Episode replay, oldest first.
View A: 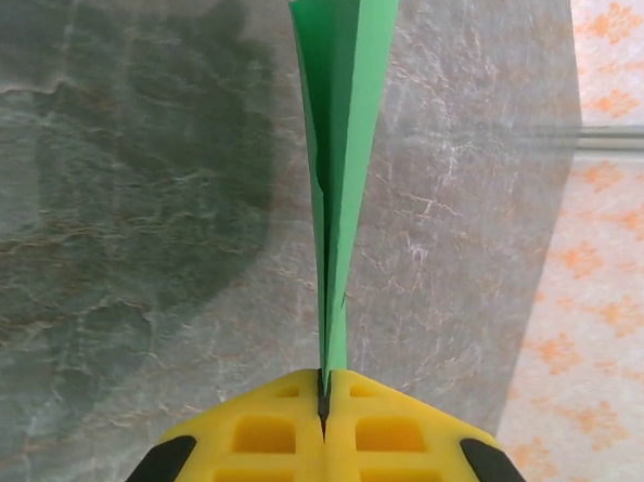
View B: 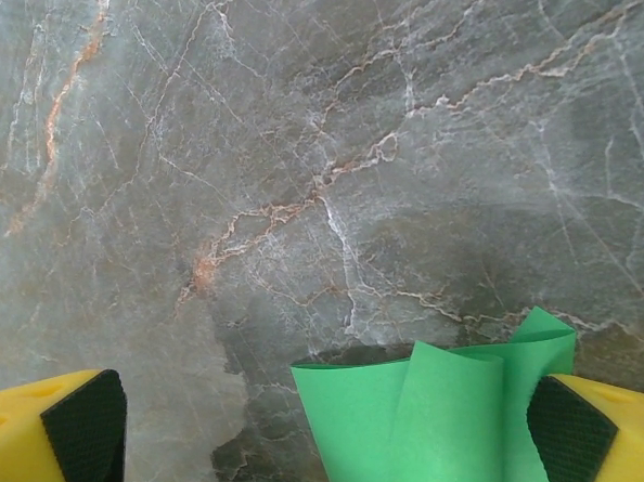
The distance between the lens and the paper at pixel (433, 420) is 10.1 cm.
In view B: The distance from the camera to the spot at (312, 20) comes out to 10.5 cm.
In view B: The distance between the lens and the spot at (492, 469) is 9.9 cm.
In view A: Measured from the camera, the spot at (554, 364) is 56.9 cm away.
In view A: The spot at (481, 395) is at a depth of 43.1 cm.
